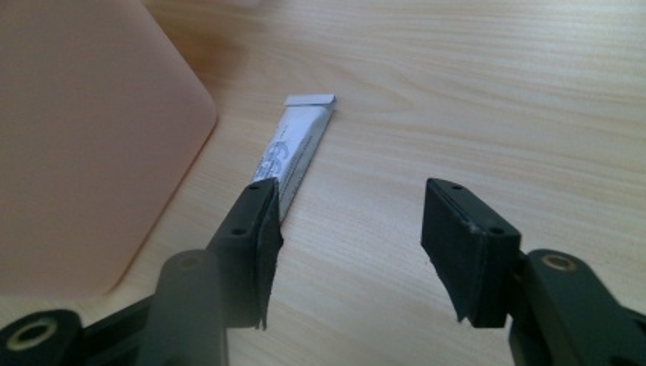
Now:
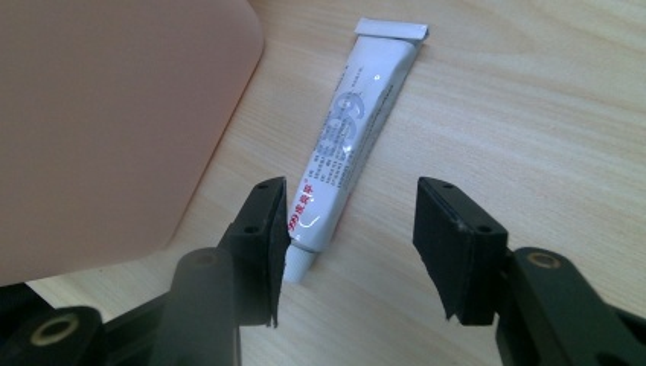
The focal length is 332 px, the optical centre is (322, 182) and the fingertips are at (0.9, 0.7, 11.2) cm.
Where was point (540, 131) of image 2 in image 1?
[425, 162]
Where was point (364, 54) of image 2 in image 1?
[290, 116]
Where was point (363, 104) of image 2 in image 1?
[287, 149]
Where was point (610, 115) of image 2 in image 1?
[472, 146]
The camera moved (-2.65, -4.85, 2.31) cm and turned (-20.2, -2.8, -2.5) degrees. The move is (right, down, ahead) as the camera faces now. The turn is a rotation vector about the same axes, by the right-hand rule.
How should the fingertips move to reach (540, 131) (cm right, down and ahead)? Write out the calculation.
Match in image 1: (425, 162)
Lens distortion: small
Corrected for the turn = (425, 162) rotated by (20.2, 2.8, 2.5) degrees = (457, 41)
Shift in y = 41 − 131 = -90 px
Pixels from centre = 41 − 182 = -141 px
Depth = (focal length × move down − pixels from centre × move ahead) / shift = (332 × (-4.85) − (-141) × 2.31) / (-90) = (-1610.2 − (-325.71)) / (-90) = -1284.49 / (-90) = 14.3 cm
Right of the camera = (x − centre x) × depth / focal length = (540 − 322) × 14.3 / 332 = 9.4 cm
Down from the camera = (y − centre y) × depth / focal length = (131 − 182) × 14.3 / 332 = -2.2 cm
From the fingertips = (right, down, depth) − fingertips = (9.4, -2.2, 14.3) − (0.9, 0.7, 11.2) = (8.5, -2.9, 3.1) cm
Is that point where the fingertips would close? no
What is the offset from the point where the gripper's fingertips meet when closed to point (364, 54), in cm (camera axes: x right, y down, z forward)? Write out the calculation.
Match in image 1: (290, 116)
Lens distortion: small
Corrected for the turn = (290, 116) rotated by (20.2, 2.8, 2.5) degrees = (309, -22)
Shift in y = -22 − 54 = -76 px
Pixels from centre = -22 − 182 = -204 px
Depth = (focal length × move down − pixels from centre × move ahead) / shift = (332 × (-4.85) − (-204) × 2.31) / (-76) = (-1610.2 − (-471.24)) / (-76) = -1138.96 / (-76) = 15.0 cm
Right of the camera = (x − centre x) × depth / focal length = (364 − 322) × 15.0 / 332 = 1.9 cm
Down from the camera = (y − centre y) × depth / focal length = (54 − 182) × 15.0 / 332 = -5.8 cm
From the fingertips = (right, down, depth) − fingertips = (1.9, -5.8, 15.0) − (0.9, 0.7, 11.2) = (1.0, -6.5, 3.8) cm
Is that point where the fingertips would close? no
